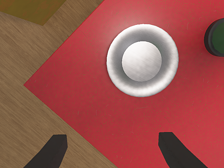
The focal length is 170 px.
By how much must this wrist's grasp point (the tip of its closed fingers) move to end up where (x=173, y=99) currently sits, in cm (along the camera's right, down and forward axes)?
(15.9, 0.2, 31.9)

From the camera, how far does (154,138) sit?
45.5 cm

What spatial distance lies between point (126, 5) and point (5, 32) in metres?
1.189

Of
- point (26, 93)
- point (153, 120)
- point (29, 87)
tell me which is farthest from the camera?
point (26, 93)

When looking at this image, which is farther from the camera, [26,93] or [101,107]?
[26,93]

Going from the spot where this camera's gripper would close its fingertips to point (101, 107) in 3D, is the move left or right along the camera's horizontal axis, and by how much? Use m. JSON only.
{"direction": "left", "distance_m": 0.029}

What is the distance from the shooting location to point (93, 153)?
4.816 ft

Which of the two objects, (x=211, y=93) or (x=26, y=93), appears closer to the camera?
(x=211, y=93)

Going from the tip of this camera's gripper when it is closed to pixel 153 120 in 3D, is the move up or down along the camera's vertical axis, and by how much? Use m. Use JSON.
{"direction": "down", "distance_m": 0.059}

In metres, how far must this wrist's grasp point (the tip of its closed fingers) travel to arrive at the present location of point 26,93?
1.390

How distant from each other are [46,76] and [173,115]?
339mm

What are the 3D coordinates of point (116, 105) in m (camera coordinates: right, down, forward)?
(0.011, 0.056, 0.430)

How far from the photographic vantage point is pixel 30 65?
128.2cm

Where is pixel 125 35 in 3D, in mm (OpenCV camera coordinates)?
(31, -110, 381)

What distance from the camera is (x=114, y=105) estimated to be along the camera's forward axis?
0.429 m

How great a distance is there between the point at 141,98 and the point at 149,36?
0.154 meters

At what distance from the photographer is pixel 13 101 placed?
4.382 ft

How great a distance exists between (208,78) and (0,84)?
4.665 feet

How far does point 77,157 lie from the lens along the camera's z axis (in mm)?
1471

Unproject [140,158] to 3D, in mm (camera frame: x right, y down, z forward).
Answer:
(81, 209, 467)

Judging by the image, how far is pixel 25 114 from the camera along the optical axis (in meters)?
1.365

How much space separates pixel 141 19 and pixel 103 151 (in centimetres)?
35.4

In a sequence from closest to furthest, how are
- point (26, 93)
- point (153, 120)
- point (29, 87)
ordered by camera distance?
point (29, 87)
point (153, 120)
point (26, 93)

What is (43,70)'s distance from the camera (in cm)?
40.3

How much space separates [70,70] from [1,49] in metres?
1.134

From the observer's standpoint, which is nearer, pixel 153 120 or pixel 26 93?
pixel 153 120

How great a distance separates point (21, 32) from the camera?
1.228 meters
